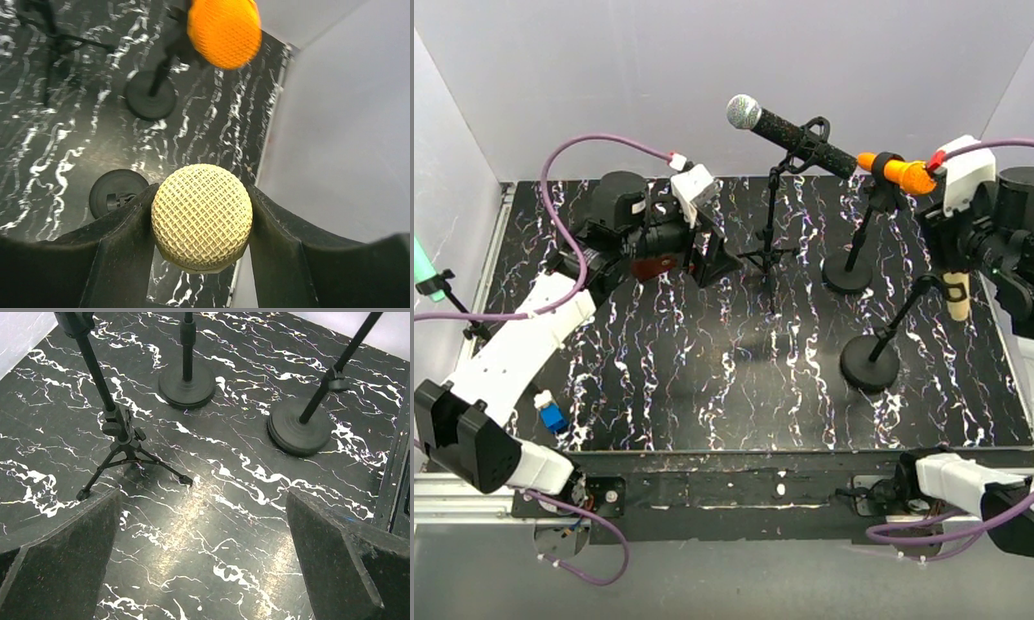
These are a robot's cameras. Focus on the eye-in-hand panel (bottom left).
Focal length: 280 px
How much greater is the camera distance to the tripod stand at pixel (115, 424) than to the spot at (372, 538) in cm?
About 24.1 cm
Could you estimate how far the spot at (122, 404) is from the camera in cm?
About 51.8 cm
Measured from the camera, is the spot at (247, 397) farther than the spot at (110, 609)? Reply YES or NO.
YES
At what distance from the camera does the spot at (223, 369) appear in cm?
About 56.3 cm
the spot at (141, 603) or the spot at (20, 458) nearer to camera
The spot at (141, 603)
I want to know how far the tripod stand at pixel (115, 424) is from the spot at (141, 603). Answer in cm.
About 25.2 cm
